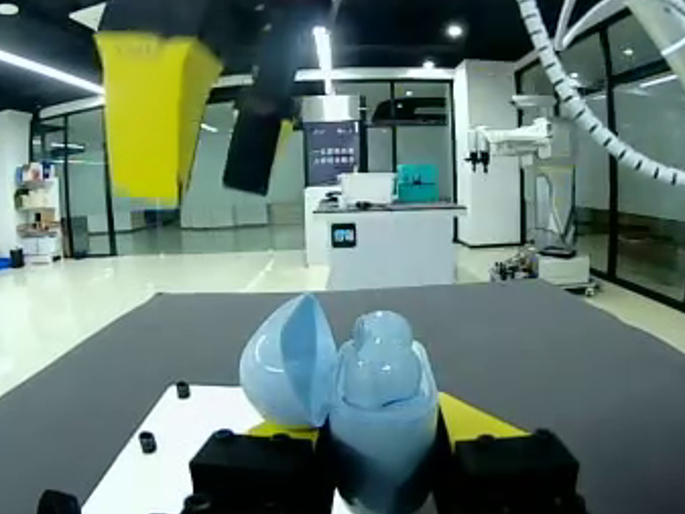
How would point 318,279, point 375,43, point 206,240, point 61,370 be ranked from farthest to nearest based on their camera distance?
point 206,240 → point 375,43 → point 318,279 → point 61,370

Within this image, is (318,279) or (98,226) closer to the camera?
(318,279)

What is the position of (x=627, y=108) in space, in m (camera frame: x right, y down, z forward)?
(2.357, -1.243, 2.851)

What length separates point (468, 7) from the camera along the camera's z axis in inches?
135.43

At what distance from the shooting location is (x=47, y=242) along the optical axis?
16.113ft

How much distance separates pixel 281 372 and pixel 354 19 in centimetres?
456.1

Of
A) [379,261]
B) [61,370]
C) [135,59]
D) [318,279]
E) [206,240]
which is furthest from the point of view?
[206,240]

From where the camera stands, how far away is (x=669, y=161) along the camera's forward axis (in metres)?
2.383

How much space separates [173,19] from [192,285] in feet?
11.967

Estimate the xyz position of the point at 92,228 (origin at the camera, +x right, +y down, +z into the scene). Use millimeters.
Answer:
(-3466, -344, 5176)

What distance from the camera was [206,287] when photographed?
3.455 m

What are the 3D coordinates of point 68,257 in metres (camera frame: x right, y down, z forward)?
(-3.861, 0.047, 5.105)

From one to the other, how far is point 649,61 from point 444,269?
7.854ft

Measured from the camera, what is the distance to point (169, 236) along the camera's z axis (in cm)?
500.6

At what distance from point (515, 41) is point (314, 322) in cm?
488.3

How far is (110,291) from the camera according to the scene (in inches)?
133.65

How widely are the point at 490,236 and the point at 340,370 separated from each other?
179.71 inches

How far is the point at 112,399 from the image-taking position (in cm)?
32.6

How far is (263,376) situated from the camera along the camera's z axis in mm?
92

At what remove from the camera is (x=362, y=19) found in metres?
3.913

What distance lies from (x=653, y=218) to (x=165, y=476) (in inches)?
136.34

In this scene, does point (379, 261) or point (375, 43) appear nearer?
point (379, 261)

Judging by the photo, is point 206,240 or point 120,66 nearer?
point 120,66
